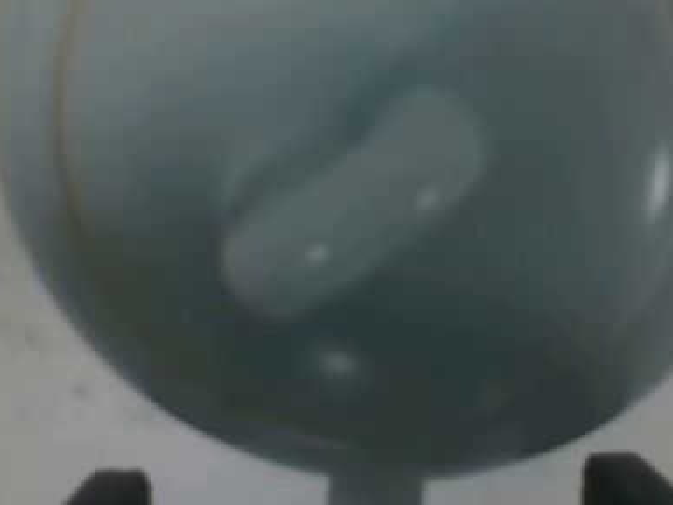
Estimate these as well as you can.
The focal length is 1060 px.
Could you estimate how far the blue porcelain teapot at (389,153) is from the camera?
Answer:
~15.1 centimeters
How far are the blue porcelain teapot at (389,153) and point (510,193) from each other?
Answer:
~1.8 centimeters
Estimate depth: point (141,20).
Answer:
~14.8 centimeters
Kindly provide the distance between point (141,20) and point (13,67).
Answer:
~2.1 centimeters
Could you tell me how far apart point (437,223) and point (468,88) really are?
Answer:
~2.0 centimeters
